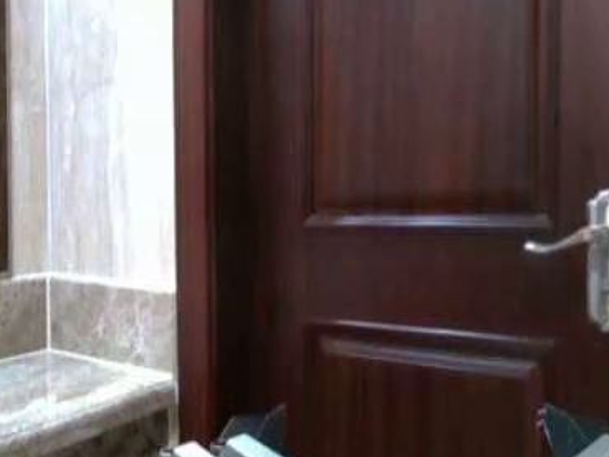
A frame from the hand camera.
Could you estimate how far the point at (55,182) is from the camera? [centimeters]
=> Around 120.4 cm.
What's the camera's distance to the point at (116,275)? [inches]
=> 43.5 in from the camera.
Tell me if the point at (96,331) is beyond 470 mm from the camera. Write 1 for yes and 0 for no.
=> 1
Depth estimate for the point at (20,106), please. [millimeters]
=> 1175 mm, roughly.
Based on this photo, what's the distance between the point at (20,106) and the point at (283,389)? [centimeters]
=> Around 68.2 cm, point to point.
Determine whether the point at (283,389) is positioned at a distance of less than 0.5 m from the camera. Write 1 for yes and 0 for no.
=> 0
